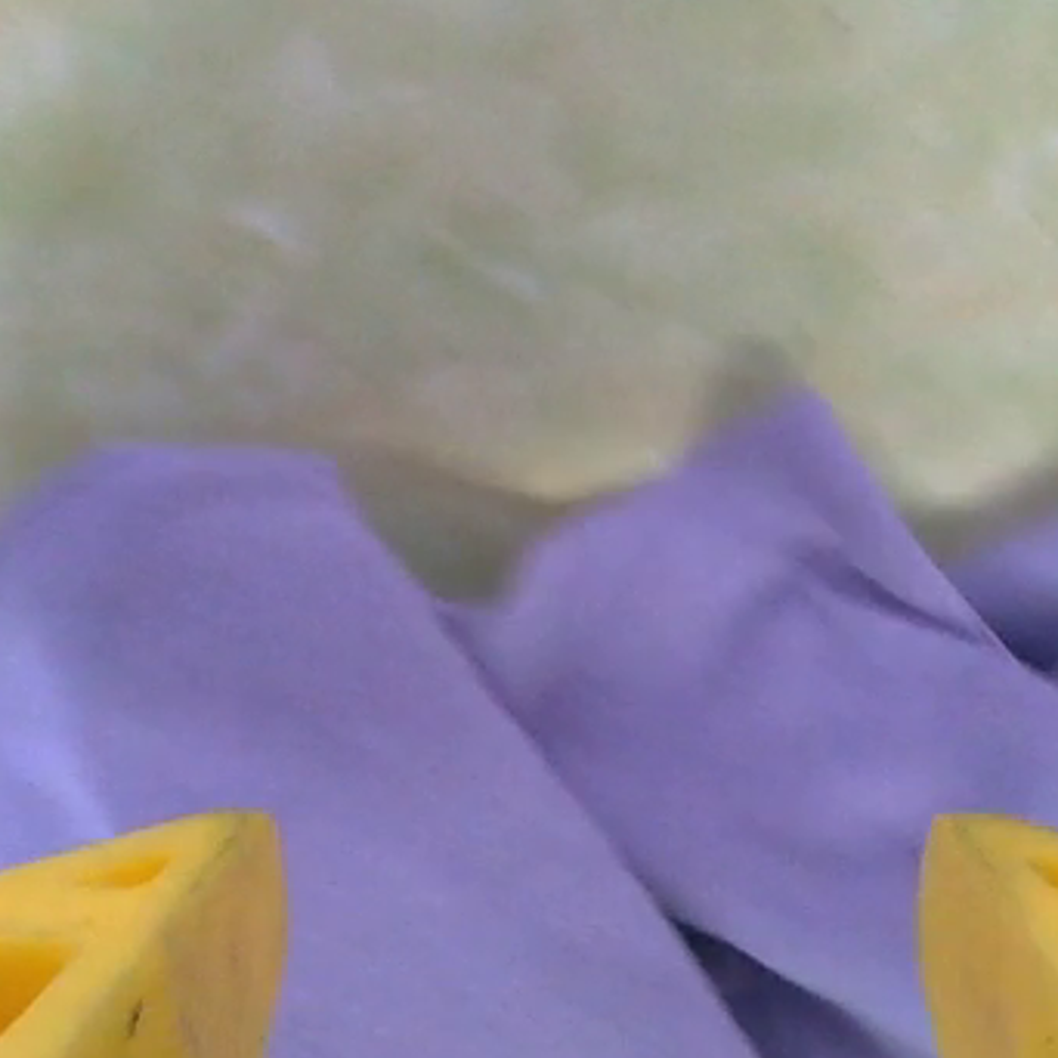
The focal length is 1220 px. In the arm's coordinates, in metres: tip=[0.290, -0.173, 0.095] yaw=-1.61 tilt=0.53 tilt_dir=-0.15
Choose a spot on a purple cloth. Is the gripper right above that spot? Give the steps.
Purple cloth: at (607, 812)
Where the gripper would land: (566, 641)
Gap right in the picture ≈ 0.005 m
Gap up in the picture ≈ -0.023 m
Picture right, in the arm's axes = (cos(yaw), sin(yaw)) = (cos(-1.61), sin(-1.61)) = (-0.039, -0.999)
Picture up, in the arm's axes = (-sin(yaw), cos(yaw)) = (0.999, -0.039)
Move = gap right · picture right + gap up · picture up = 0.005 · (-0.039, -0.999) + (-0.023) · (0.999, -0.039) = (-0.023, -0.004) m
Target = tip + move = (0.290, -0.173) + (-0.023, -0.004) = (0.267, -0.177) m
Distance to move = √((-0.023)² + (-0.004)²) = 0.023 m
Lined up (within 0.02 m)? 0.023 ≥ 0.02, so no
